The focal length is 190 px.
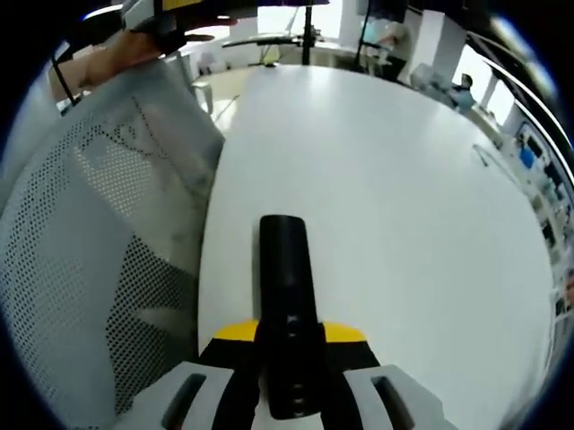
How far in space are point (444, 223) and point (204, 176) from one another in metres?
0.292

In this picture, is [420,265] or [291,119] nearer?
[420,265]

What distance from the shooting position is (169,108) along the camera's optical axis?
0.473 ft

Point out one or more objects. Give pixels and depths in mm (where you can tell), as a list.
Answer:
- white table (404,206): 175 mm
- mesh chair (99,242)
- black remote (287,305): 107 mm

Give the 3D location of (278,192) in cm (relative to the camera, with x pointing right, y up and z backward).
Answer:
(-0.9, 3.6, -17.6)

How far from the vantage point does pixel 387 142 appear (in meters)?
0.234

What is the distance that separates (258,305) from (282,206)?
0.287 feet

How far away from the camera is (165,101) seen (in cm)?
13.5

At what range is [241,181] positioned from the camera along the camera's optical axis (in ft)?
0.599

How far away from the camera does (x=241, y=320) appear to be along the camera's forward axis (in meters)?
0.120

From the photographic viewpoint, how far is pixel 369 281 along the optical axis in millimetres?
137

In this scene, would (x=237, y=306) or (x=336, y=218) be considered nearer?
(x=237, y=306)

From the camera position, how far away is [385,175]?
0.197 metres

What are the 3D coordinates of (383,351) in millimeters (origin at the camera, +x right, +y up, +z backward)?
(72, -92, -108)

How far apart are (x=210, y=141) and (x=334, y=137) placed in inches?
6.35

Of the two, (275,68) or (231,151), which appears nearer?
(231,151)

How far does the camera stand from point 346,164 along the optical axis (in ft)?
0.658

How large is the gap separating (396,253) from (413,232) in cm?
3.5
